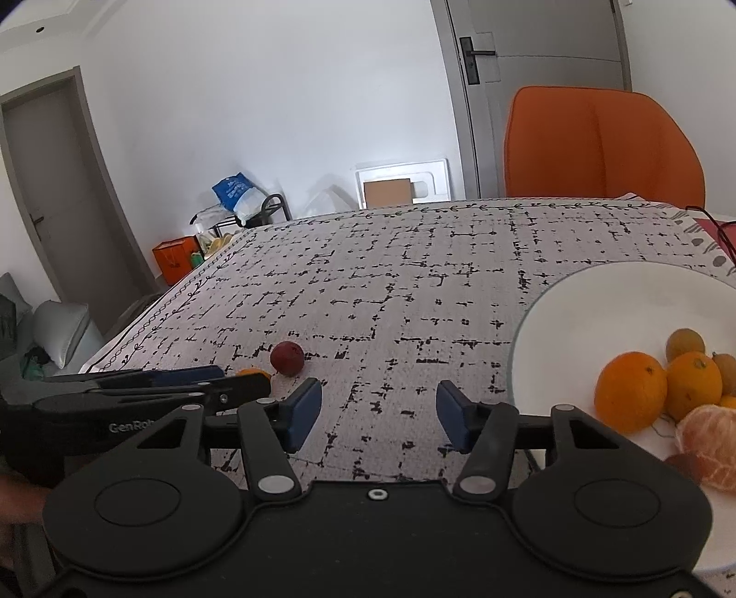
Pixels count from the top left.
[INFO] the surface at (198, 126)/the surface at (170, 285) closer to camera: the surface at (198, 126)
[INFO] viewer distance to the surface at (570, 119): 0.54m
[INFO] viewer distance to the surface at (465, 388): 0.20m
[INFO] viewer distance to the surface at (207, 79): 1.51m
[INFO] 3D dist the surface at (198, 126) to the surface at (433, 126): 1.42m
